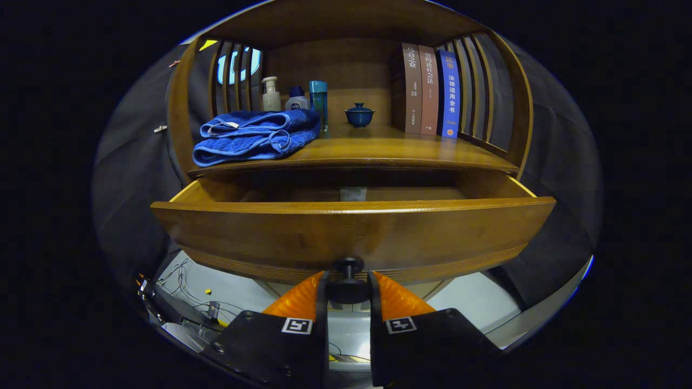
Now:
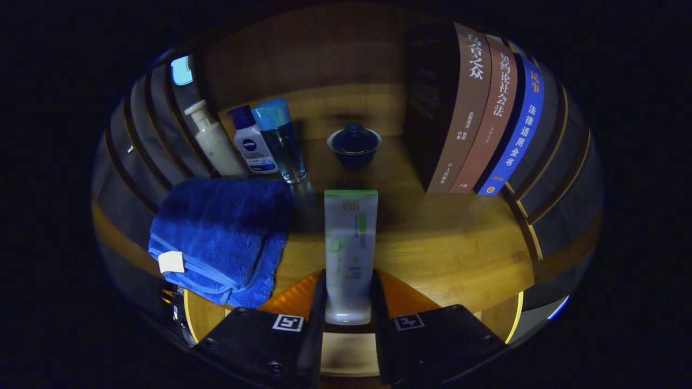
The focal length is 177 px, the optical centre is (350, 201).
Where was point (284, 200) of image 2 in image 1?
[317, 123]
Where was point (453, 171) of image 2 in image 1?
[417, 115]
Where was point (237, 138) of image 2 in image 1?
[288, 102]
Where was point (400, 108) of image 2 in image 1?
[387, 104]
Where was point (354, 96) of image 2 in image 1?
[359, 96]
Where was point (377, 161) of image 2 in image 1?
[373, 126]
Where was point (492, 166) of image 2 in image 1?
[442, 114]
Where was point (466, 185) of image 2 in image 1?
[431, 128]
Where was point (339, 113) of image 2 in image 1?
[350, 106]
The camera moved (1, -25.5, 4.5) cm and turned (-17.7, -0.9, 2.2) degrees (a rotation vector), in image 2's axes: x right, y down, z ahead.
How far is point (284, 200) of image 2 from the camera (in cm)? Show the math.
In image 1: (317, 123)
Lens distortion: too large to triangulate
Estimated depth ≈ 19.6 cm
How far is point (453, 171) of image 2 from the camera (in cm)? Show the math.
In image 1: (417, 115)
Lens distortion: too large to triangulate
Estimated depth ≈ 18.8 cm
